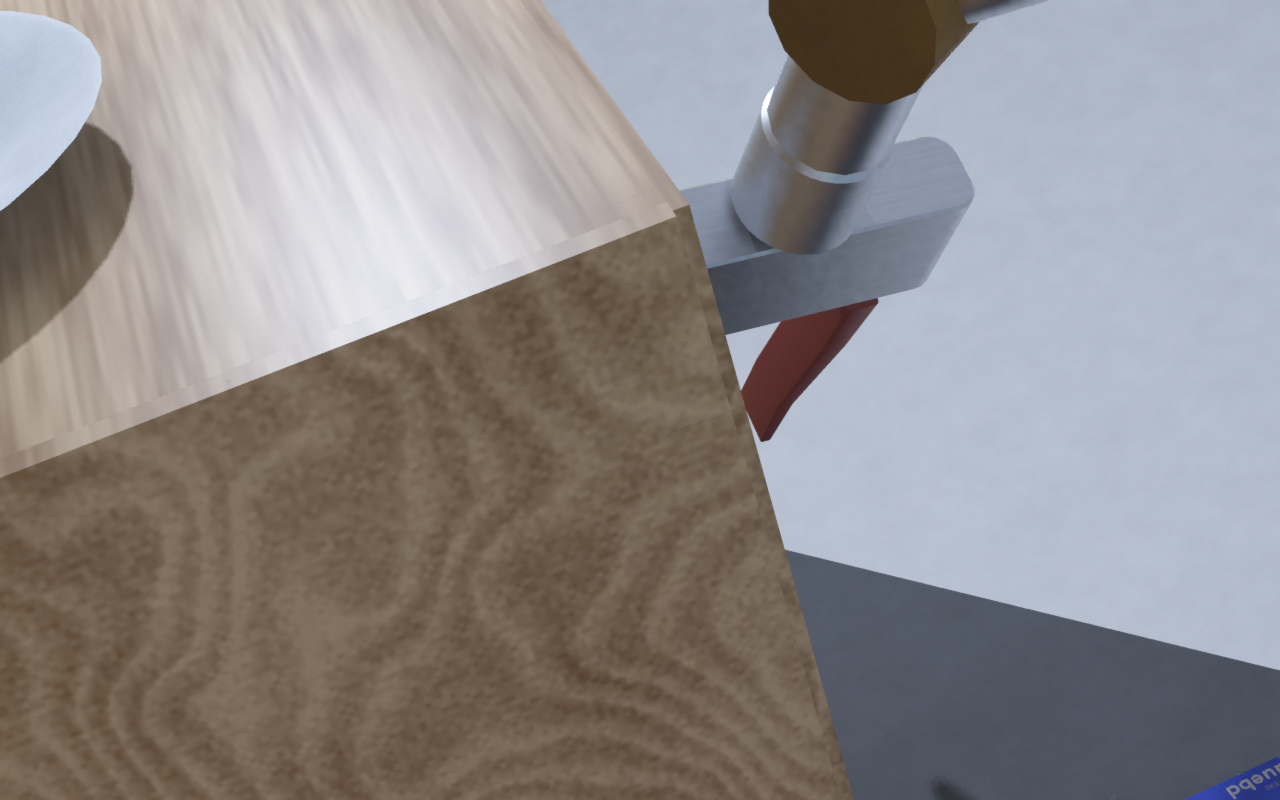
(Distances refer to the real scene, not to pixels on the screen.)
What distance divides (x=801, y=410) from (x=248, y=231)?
1902mm

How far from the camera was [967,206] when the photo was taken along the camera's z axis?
2.406ft

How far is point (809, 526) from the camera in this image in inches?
85.67

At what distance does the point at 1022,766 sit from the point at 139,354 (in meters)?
0.527

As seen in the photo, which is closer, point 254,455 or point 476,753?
point 254,455

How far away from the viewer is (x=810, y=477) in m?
2.237

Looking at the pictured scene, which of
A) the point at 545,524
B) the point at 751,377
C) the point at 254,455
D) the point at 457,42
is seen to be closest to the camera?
the point at 254,455

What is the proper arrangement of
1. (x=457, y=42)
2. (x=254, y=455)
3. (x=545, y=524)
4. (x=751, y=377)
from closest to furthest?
(x=254, y=455) → (x=545, y=524) → (x=457, y=42) → (x=751, y=377)

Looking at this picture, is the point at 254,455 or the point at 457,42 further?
the point at 457,42

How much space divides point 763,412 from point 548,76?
1.281 ft

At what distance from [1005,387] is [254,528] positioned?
1914 mm

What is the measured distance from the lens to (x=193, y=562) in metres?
0.414

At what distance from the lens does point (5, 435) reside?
40.5 cm

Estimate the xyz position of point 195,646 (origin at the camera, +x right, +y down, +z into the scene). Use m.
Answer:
(-0.085, 0.047, 0.424)

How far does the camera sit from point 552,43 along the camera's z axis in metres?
0.478

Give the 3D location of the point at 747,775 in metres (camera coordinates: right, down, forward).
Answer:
(0.023, 0.082, 0.484)

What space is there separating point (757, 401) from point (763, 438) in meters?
0.015

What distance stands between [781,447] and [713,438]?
1.858m

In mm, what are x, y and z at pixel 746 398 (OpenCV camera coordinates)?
(41, -1, 856)

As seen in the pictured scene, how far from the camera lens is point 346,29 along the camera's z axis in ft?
1.674

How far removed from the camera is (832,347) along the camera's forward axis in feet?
2.612

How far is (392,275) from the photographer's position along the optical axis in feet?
1.366

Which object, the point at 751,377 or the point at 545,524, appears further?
the point at 751,377
